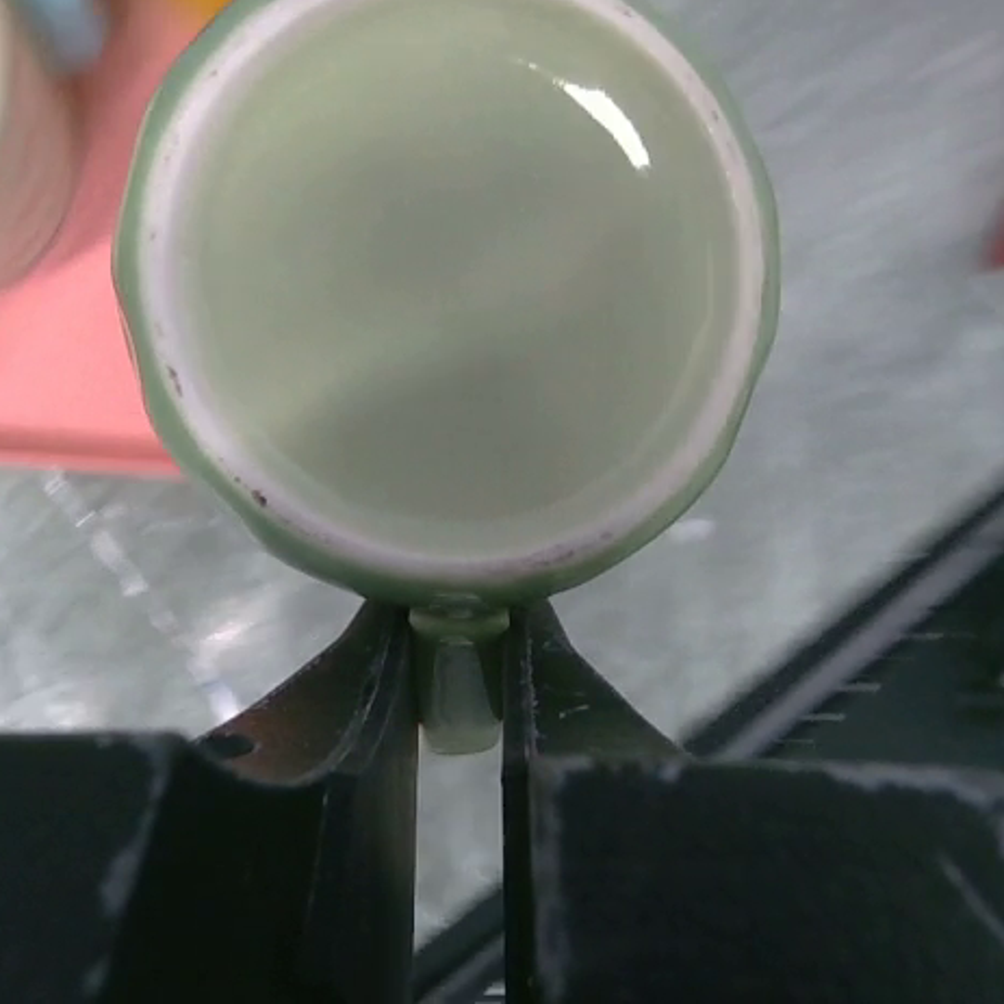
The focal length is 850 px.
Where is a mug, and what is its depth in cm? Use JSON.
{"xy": [449, 235], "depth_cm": 10.3}
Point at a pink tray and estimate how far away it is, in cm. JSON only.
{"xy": [20, 376], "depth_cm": 24.0}
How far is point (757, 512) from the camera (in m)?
0.34
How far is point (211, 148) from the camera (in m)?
0.10
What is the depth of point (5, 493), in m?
0.24
